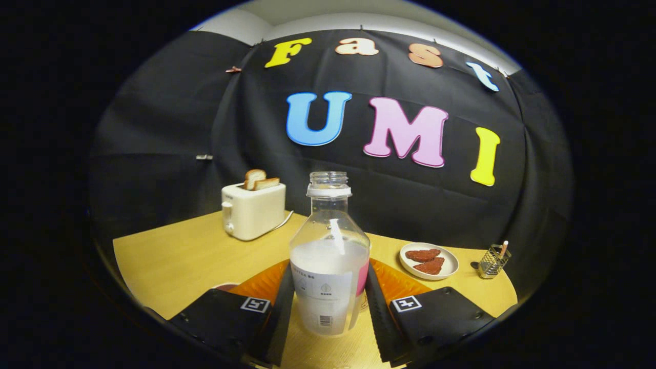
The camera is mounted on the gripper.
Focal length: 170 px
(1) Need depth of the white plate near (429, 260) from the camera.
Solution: 39.5 cm.
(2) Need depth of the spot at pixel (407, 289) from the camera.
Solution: 8.3 cm.
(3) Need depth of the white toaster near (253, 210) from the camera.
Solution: 44.1 cm.
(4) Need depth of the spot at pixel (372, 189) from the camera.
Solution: 68.9 cm.
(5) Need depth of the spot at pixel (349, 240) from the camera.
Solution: 10.5 cm.
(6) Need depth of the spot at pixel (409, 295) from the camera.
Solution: 7.5 cm.
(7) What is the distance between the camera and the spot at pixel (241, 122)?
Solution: 83.8 cm.
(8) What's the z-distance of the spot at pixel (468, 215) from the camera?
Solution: 57.3 cm.
